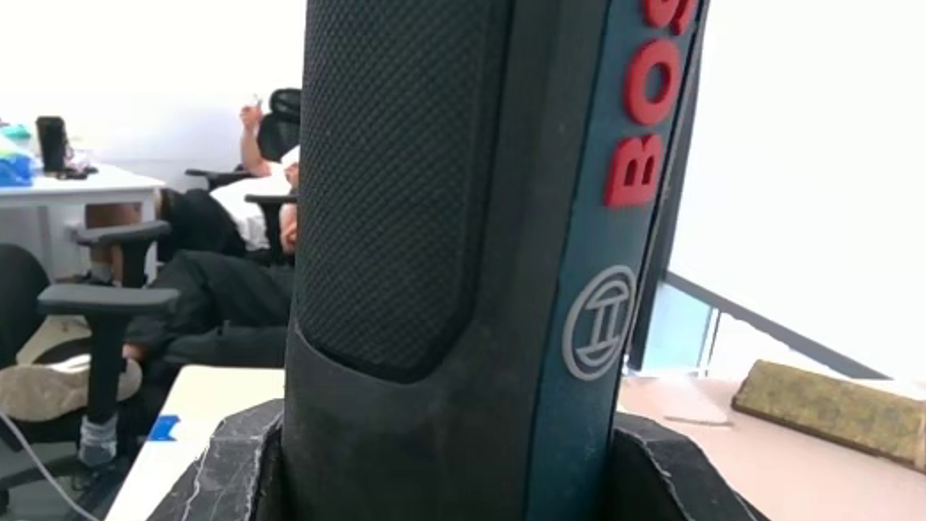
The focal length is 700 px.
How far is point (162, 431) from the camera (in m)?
0.51
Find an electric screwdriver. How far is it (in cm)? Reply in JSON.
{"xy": [478, 201], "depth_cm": 5.7}
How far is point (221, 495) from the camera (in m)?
0.07
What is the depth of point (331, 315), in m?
0.07
